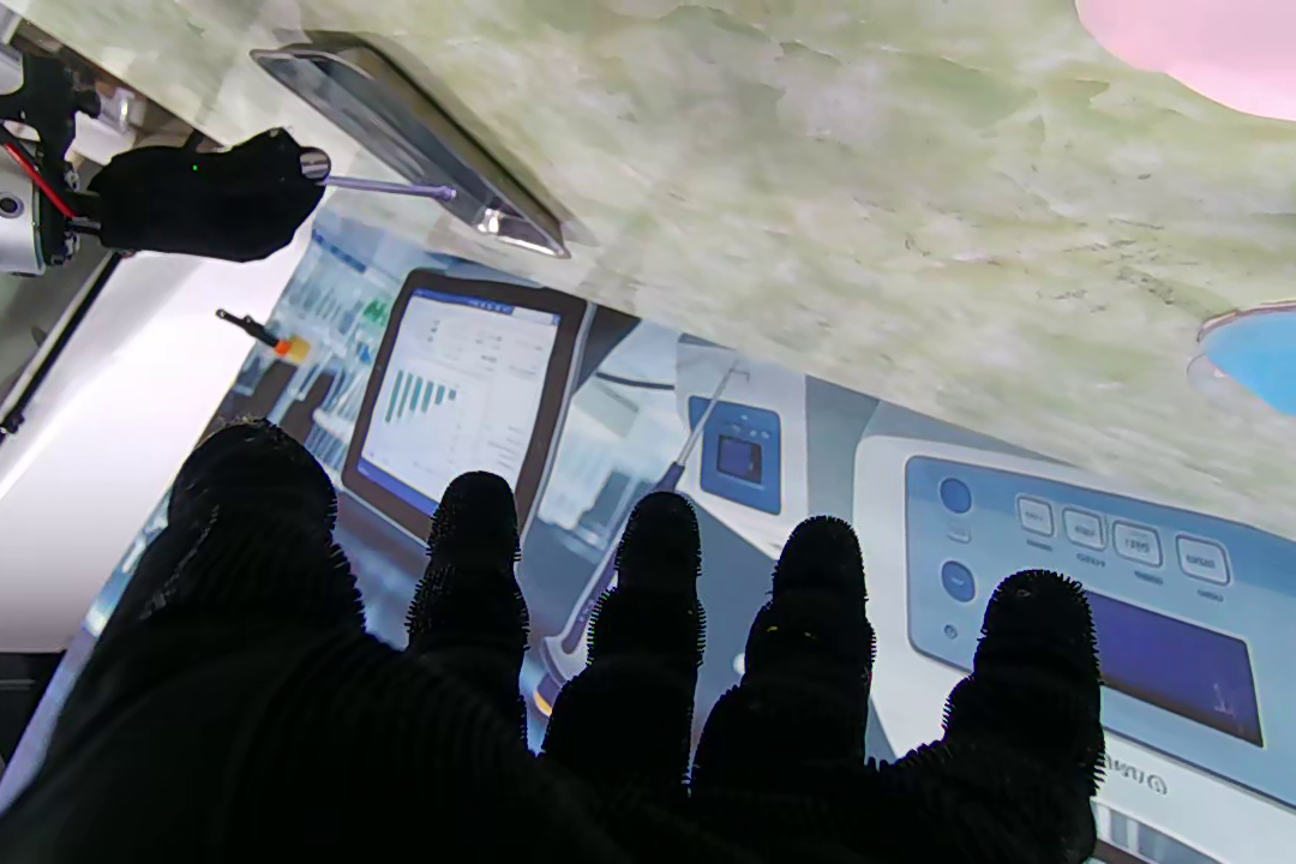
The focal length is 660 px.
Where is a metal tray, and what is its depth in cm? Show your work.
Location: (407, 131)
Edge pixels: (300, 43), (566, 245)
Apparent span = √((566 − 300)² + (245 − 43)²) = 334 px
Real span ≈ 19.4 cm
Distance = focal length × real span / apparent span = 660 × 19.4 / 334 = 38.3 cm
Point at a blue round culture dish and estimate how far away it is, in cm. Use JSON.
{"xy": [1295, 361], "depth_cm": 21.1}
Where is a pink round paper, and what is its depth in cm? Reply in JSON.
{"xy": [1236, 51], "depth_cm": 12.8}
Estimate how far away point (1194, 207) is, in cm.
17.6
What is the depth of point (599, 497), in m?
0.714
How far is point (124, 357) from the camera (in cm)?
146.3
